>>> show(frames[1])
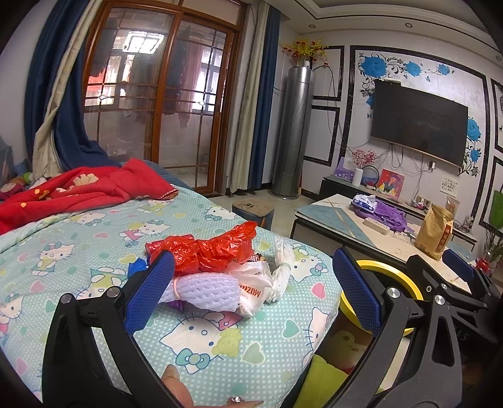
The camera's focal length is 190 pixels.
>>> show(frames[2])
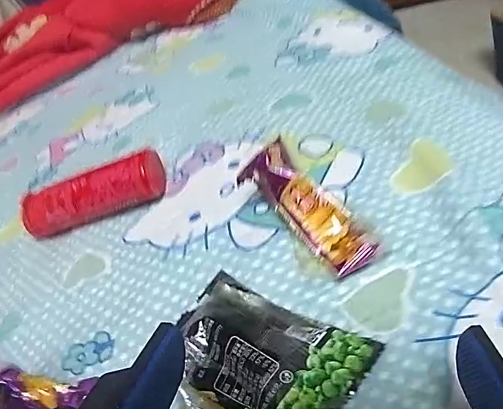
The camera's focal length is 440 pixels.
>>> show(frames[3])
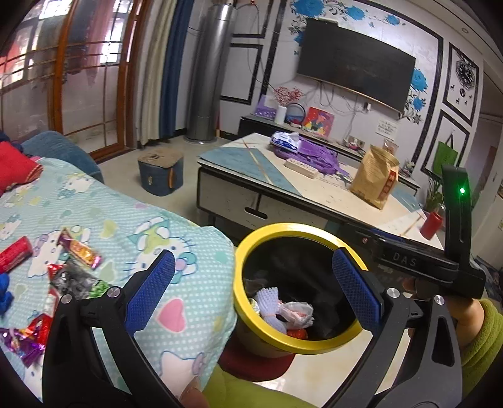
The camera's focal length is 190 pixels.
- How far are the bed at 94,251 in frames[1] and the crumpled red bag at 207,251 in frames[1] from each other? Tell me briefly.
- approx 26.9 cm
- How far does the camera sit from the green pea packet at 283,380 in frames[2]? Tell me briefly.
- Close to 13.4 cm.
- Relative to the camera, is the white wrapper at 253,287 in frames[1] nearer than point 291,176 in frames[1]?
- yes
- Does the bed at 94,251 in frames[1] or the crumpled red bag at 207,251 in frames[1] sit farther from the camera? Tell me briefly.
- The bed is farther.
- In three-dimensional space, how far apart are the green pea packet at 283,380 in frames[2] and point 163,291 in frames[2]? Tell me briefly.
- About 8.9 cm, straight-line.
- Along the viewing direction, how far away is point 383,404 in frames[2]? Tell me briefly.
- 13.0 cm, roughly.
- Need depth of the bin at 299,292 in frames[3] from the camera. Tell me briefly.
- Around 47.7 cm.
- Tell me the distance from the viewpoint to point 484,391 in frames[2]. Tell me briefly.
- It's 8.6 cm away.
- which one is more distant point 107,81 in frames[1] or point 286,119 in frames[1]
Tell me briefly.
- Point 286,119 in frames[1], by depth.
